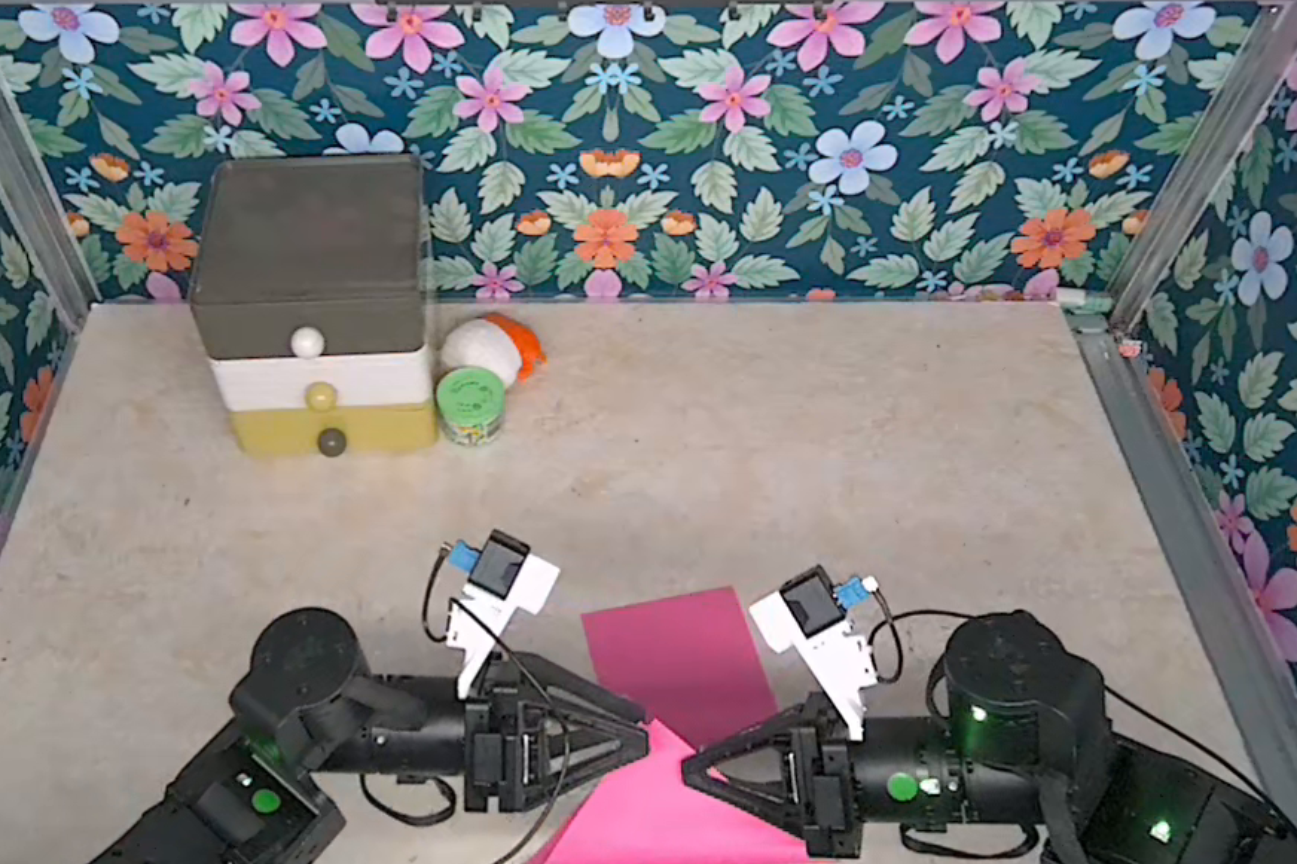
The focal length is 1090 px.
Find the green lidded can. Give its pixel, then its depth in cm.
(472, 403), 107.0 cm
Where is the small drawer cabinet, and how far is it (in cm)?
(310, 310), 94.5 cm
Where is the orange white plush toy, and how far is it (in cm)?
(482, 339), 111.3 cm
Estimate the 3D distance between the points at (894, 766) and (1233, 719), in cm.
53.1
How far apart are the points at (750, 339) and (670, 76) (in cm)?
30.9
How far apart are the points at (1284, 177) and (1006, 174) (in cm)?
24.2
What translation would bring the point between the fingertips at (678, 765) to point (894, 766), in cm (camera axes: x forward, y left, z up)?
-5.8, -10.9, 1.9
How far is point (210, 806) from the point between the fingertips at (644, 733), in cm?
24.4
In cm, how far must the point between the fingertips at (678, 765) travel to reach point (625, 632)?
32.3
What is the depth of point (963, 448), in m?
1.115
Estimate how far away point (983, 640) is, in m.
0.548
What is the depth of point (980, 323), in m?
1.223
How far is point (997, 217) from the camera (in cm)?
118.2
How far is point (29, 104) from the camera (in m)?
1.069
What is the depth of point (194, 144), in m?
1.101
